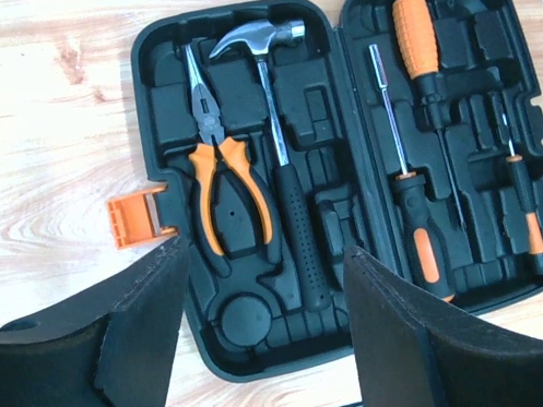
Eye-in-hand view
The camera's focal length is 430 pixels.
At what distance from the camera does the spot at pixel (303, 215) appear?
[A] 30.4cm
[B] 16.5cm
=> A
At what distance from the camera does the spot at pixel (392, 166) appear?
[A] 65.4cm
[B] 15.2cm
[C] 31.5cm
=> C
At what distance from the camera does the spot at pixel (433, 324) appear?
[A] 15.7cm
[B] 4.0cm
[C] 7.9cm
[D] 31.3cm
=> C
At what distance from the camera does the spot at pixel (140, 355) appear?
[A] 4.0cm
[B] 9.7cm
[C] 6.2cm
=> B
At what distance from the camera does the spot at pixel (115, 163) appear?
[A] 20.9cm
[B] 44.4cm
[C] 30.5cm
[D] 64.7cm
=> C
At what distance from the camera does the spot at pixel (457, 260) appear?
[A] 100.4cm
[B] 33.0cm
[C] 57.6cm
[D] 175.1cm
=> B
